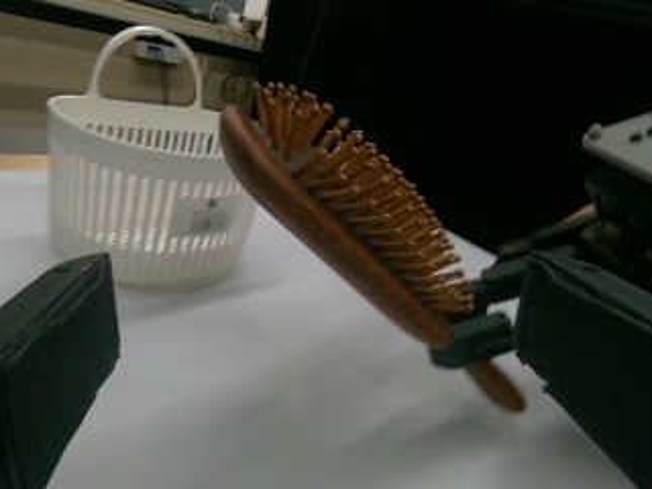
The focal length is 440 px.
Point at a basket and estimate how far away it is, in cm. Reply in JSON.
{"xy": [153, 206], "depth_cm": 27.0}
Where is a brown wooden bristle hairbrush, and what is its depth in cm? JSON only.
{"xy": [329, 186], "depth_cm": 16.0}
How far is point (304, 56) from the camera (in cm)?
144.8
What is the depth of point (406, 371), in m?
0.30
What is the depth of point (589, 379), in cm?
7.5
